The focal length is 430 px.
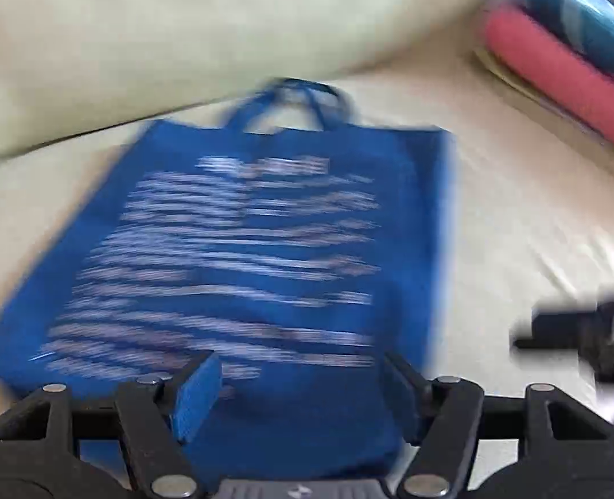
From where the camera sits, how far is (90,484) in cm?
5.5

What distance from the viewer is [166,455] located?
6.7 cm

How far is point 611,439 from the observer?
6.2cm

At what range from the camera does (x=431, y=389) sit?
97 millimetres

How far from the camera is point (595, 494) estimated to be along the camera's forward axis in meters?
0.05

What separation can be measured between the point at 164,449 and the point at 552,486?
68 millimetres

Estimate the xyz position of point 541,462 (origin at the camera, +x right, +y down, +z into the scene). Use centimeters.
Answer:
(4.1, 3.7, 6.0)

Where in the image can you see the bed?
(531, 242)

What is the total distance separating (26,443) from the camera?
0.06 metres

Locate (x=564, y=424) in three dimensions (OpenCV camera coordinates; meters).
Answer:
(0.056, 0.037, 0.075)

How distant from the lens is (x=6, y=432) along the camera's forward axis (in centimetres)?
6.7

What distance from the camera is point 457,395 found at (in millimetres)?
90
